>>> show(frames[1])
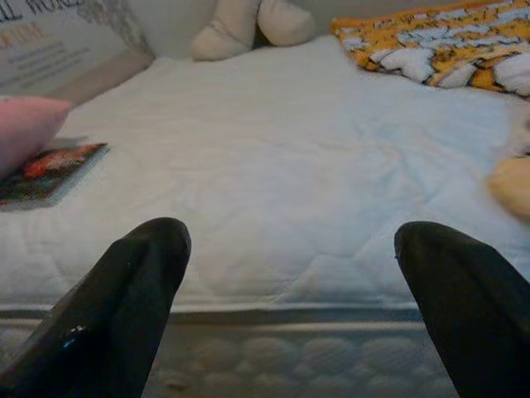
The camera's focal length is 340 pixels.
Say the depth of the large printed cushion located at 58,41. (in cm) 102.3 cm.
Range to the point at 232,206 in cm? 43.3 cm.
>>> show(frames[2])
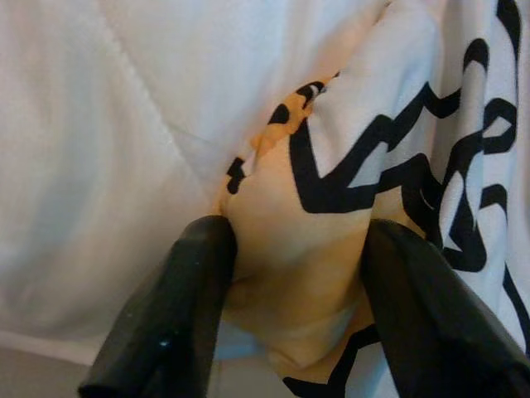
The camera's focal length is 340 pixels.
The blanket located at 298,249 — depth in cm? 8.5 cm.
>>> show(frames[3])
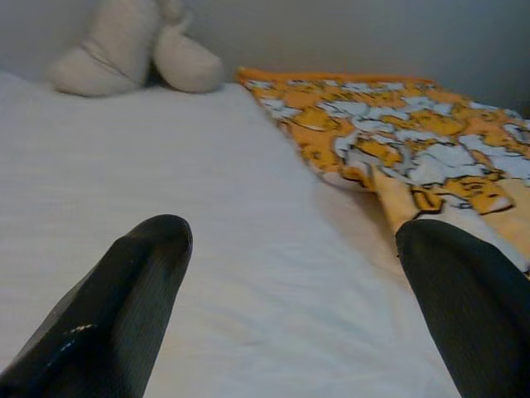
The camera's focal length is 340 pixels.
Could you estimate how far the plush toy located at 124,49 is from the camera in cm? 91.2 cm.
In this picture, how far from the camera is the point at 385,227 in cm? 47.9 cm.
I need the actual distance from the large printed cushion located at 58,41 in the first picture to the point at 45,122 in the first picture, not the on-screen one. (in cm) 55.1 cm.
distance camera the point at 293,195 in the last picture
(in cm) 53.9 cm.
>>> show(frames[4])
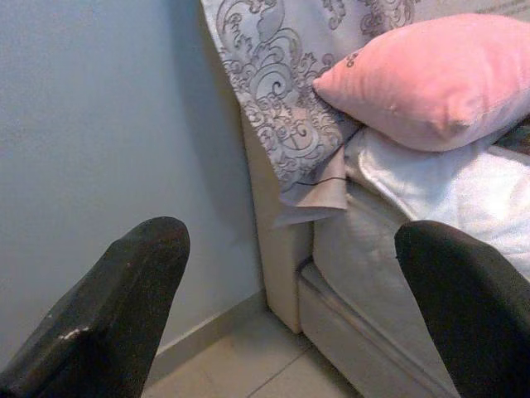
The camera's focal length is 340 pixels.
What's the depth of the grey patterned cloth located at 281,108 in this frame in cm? 51.9 cm.
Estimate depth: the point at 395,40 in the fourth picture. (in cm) 48.8 cm.
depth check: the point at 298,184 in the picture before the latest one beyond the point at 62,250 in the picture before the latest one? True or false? True.
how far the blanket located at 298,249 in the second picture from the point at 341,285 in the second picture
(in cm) 1.5 cm.
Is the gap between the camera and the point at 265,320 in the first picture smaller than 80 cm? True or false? True.
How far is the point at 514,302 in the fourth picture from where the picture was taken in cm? 6.2 cm.
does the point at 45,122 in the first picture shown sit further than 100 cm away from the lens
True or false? False.
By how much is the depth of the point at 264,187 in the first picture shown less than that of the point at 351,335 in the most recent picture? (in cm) 22.6 cm.
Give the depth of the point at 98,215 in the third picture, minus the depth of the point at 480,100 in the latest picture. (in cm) 6.1 cm.
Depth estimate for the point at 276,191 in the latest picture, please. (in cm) 60.7 cm.
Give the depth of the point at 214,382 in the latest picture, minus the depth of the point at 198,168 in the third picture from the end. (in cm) 71.3 cm.
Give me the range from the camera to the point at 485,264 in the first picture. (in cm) 7.0 cm.
